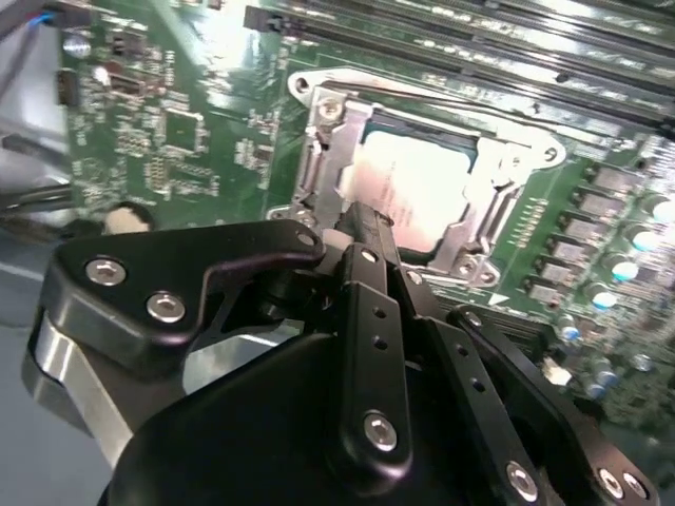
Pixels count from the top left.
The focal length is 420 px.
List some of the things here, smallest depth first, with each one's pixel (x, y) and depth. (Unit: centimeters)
- black memory slot: [569, 67]; 13.8 cm
- black memory slot: [314, 30]; 14.3 cm
- silver cylindrical capacitor: [661, 208]; 15.0 cm
- metal CPU socket bracket: [340, 121]; 15.3 cm
- silver cylindrical capacitor: [642, 237]; 15.6 cm
- silver cylindrical capacitor: [622, 268]; 16.2 cm
- green motherboard: [188, 113]; 16.6 cm
- silver cylindrical capacitor: [599, 295]; 17.0 cm
- silver cylindrical capacitor: [566, 327]; 18.0 cm
- silver cylindrical capacitor: [604, 375]; 18.8 cm
- silver cylindrical capacitor: [641, 363]; 19.2 cm
- silver cylindrical capacitor: [593, 390]; 19.3 cm

